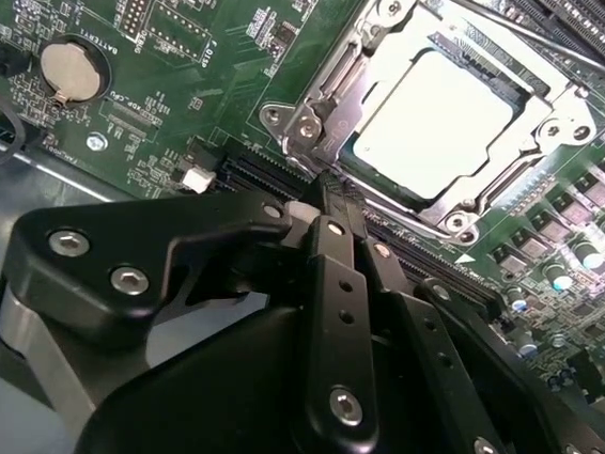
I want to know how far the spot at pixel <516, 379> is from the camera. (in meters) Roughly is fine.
0.09 meters
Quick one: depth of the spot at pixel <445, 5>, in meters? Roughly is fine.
0.13 meters
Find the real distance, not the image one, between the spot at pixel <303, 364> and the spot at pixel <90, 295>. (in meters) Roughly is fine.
0.04 meters
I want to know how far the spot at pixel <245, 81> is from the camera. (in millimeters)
146 millimeters
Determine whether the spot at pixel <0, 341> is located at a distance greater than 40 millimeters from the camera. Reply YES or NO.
YES
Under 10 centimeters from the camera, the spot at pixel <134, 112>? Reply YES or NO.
NO
